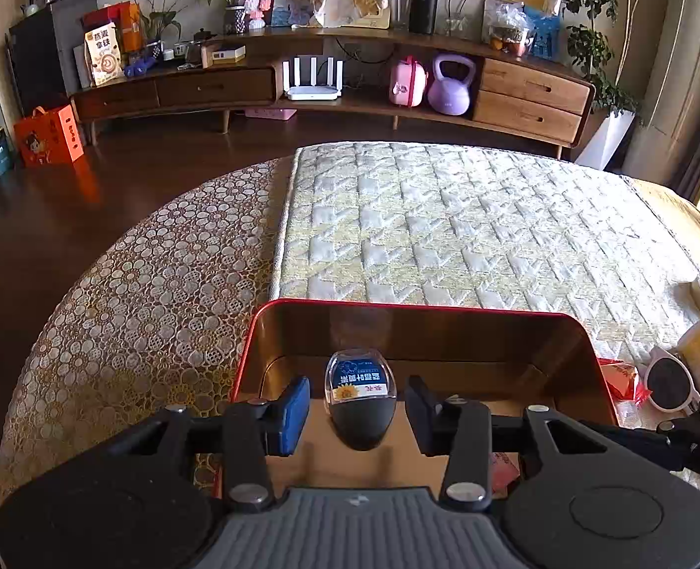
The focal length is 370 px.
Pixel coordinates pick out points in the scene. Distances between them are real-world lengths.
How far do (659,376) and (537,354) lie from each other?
0.124m

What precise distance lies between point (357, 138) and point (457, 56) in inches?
22.35

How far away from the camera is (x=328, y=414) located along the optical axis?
206 mm

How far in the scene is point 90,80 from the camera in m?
1.337

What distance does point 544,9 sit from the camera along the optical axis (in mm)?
1106

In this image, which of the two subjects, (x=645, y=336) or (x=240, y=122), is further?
(x=240, y=122)

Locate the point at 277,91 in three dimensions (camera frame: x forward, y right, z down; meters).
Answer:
(1.427, -0.312, -0.829)

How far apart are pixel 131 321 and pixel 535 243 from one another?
366 mm

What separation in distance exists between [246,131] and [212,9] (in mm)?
688

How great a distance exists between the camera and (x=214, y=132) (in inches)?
61.93

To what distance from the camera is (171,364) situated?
22.9cm

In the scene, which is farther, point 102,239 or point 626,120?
point 626,120

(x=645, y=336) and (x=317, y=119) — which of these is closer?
(x=645, y=336)

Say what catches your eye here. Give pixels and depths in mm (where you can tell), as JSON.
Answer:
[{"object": "quilted mat", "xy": [461, 233], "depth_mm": 331}, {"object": "red tin", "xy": [411, 312], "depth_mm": 188}, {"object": "small clear bottle", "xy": [362, 391]}, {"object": "red wrapper", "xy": [619, 379], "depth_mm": 206}]

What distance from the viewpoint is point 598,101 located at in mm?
1203

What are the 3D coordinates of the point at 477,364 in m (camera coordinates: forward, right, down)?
(0.224, 0.081, 0.051)

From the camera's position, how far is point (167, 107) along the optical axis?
1446 mm

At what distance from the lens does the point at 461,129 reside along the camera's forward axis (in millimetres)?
1523
